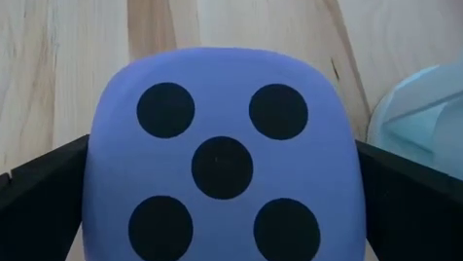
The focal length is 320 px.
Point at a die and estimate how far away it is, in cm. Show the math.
Location: (222, 181)
Edges: (88, 157), (357, 157)
Size in pixels = 357 - 88 = 269 px
Real size ≈ 7.2 cm
Depth = focal length × real size / size in pixels = 320 × 7.2 / 269 = 8.6 cm
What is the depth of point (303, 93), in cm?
8.5
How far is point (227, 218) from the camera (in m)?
0.077
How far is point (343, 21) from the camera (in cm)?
19.2
